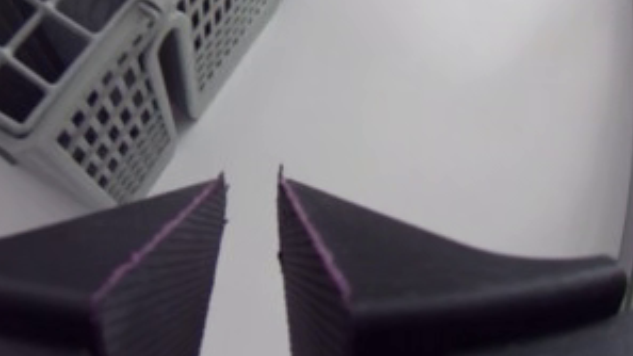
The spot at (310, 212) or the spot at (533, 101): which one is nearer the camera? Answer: the spot at (310, 212)
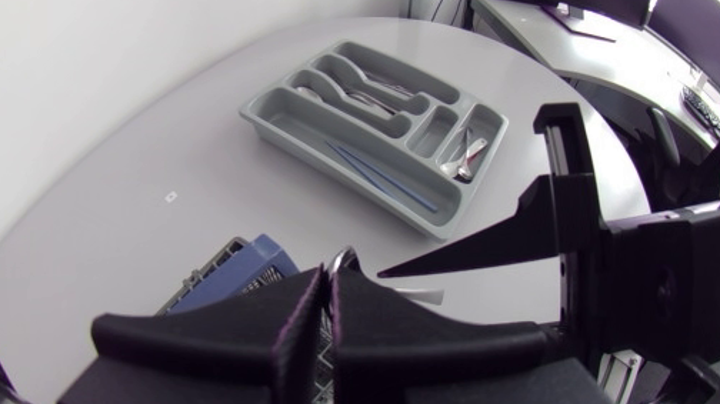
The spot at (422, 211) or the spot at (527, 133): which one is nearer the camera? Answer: the spot at (422, 211)
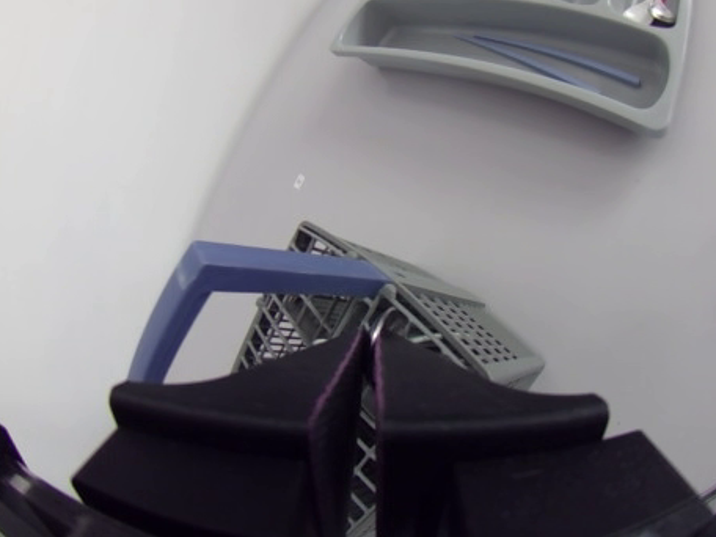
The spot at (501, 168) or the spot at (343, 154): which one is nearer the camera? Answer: the spot at (501, 168)
